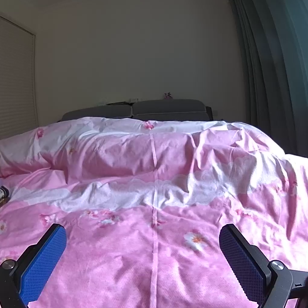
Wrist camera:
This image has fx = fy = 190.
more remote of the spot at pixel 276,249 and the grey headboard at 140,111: grey headboard at 140,111
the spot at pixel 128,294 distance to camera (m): 0.25
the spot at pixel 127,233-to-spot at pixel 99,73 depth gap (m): 1.90
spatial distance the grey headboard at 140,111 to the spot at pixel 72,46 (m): 1.46
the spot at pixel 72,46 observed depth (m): 2.19
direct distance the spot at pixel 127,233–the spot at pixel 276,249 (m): 0.36
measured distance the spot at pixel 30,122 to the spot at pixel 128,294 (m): 2.56
